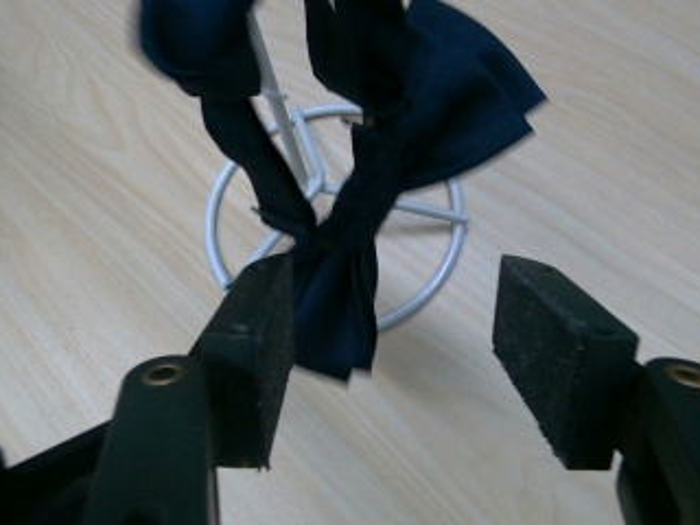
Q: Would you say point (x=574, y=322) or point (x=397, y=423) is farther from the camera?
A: Point (x=397, y=423).
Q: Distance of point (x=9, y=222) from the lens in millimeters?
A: About 278 mm.
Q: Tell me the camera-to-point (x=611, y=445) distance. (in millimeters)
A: About 75 mm.
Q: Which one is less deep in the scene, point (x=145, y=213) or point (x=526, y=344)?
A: Point (x=526, y=344).
